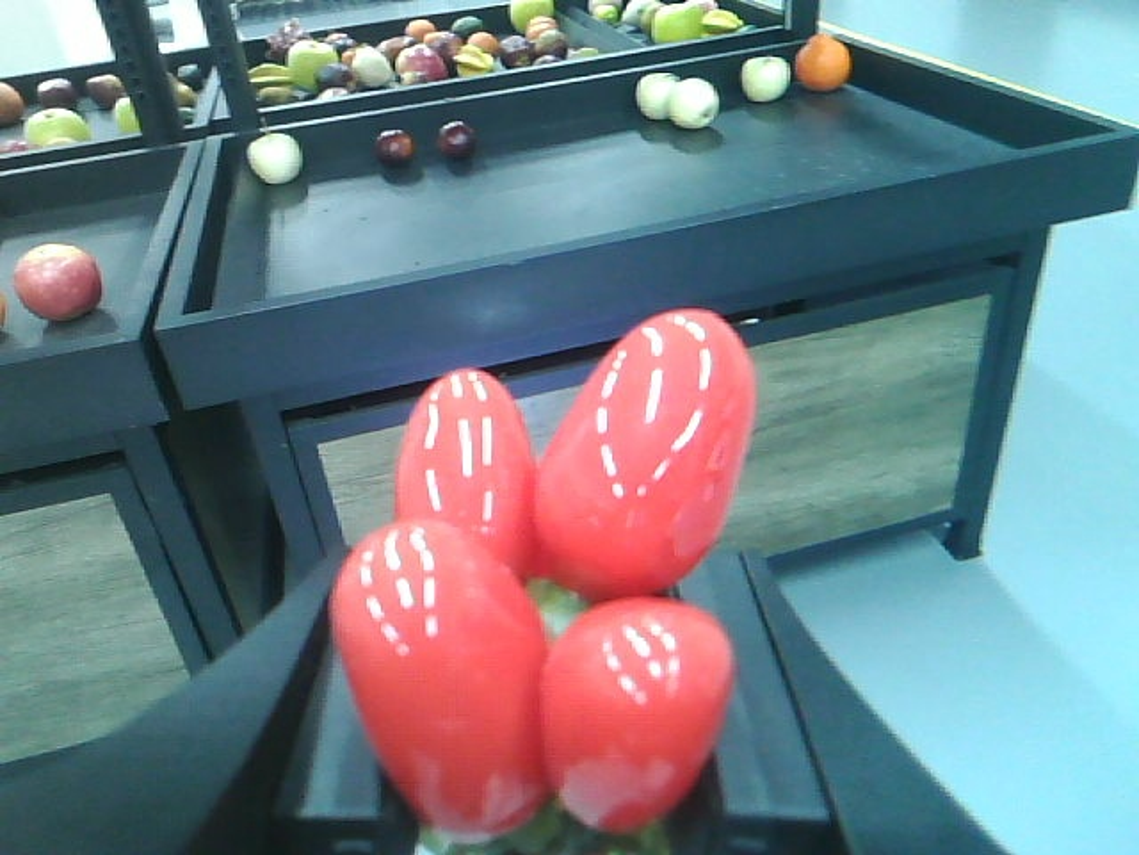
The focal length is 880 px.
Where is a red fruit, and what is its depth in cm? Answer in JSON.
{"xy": [638, 672], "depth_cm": 7.6}
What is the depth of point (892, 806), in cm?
7.0
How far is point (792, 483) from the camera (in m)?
1.331
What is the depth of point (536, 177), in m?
1.368
